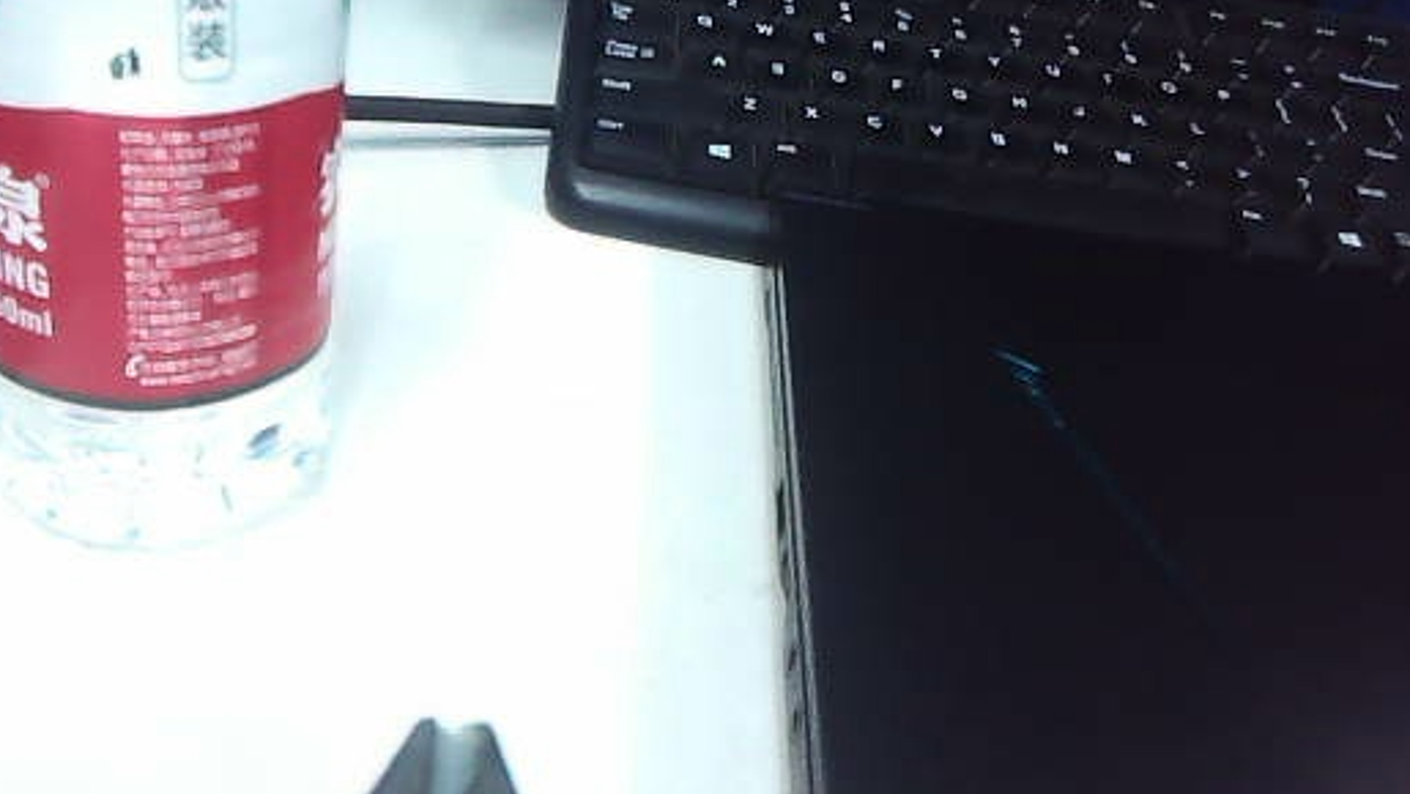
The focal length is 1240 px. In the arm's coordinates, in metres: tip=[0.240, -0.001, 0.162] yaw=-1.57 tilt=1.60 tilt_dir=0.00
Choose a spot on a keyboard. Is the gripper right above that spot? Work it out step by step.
Keyboard: at (754, 69)
Going straight down, the gripper lands: below the image
Offset right in the image ~ 0.068 m
Offset up in the image ~ 0.301 m
Image right, in the arm's axes = (cos(yaw), sin(yaw)) = (cos(-1.57), sin(-1.57)) = (0.001, -1.000)
Image up, in the arm's axes = (-sin(yaw), cos(yaw)) = (1.000, 0.001)
Move = offset right * image right + offset up * image up = 0.068 * (0.001, -1.000) + 0.301 * (1.000, 0.001) = (0.301, -0.068) m
New position = tip + move = (0.240, -0.001) + (0.301, -0.068) = (0.541, -0.069) m
Length of the move = sqrt(0.301**2 + (-0.068)**2) = 0.309 m
Lined up (within 0.02 m)? 0.309 >= 0.02, so no
